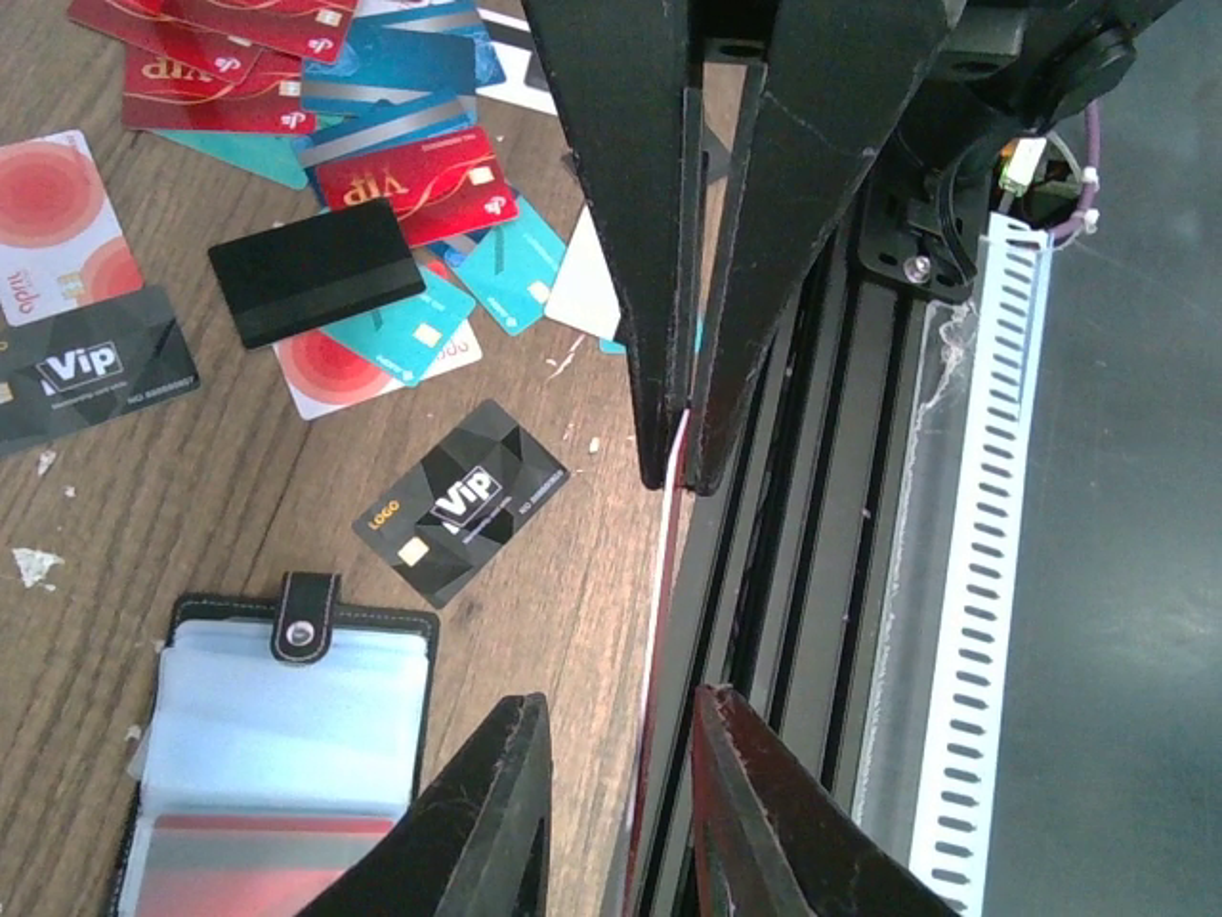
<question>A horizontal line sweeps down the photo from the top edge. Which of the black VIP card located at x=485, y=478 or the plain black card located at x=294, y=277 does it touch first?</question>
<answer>the plain black card</answer>
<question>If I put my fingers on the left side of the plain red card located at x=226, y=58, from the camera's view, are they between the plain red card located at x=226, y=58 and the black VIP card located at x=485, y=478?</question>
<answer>no</answer>
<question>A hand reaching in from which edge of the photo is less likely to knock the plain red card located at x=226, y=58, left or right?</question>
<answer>right</answer>
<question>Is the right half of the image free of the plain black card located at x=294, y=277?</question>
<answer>yes</answer>
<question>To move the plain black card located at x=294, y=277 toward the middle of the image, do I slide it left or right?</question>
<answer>right</answer>
